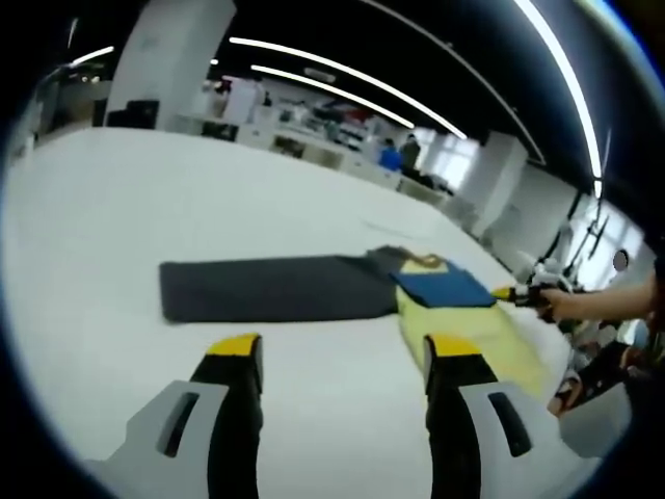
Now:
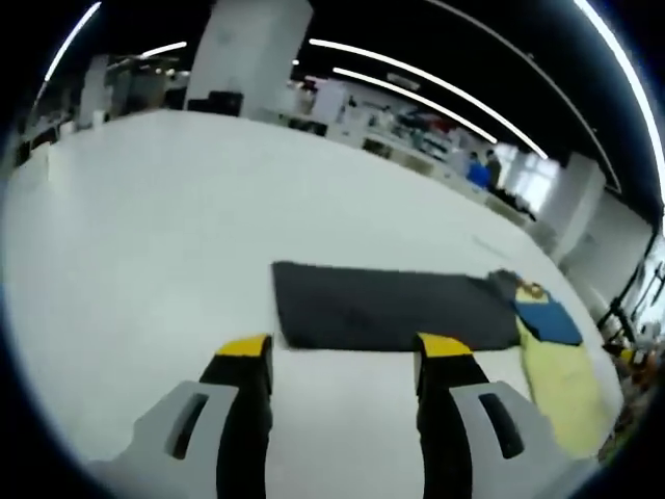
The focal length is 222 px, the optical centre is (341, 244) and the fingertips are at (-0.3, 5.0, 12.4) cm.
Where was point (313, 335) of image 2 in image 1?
[187, 317]
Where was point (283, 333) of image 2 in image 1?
[165, 321]
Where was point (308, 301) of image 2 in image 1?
[185, 292]
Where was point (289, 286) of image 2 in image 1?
[172, 282]
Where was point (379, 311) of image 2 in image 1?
[248, 293]
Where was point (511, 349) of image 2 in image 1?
[387, 317]
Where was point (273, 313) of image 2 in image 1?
[158, 306]
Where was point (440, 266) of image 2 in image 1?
[321, 250]
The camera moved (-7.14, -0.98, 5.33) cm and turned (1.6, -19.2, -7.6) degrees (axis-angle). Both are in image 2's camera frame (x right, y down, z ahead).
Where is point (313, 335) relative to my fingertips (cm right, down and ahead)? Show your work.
Match in image 1: (187, 317)
Lens distortion: too large to triangulate
Estimated depth ~ 15.4 cm
Right of the camera ~ -2.1 cm
Down from the camera ~ 6.7 cm
From the fingertips = (right, down, depth) - fingertips = (-2.1, 6.7, 15.4) - (-0.3, 5.0, 12.4) = (-1.8, 1.7, 3.0) cm
Between the fingers? no
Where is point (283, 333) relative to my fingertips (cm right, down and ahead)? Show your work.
Match in image 1: (165, 321)
Lens distortion: too large to triangulate
Estimated depth ~ 14.8 cm
Right of the camera ~ -4.3 cm
Down from the camera ~ 6.4 cm
From the fingertips = (right, down, depth) - fingertips = (-4.3, 6.4, 14.8) - (-0.3, 5.0, 12.4) = (-4.0, 1.4, 2.4) cm
Between the fingers? no
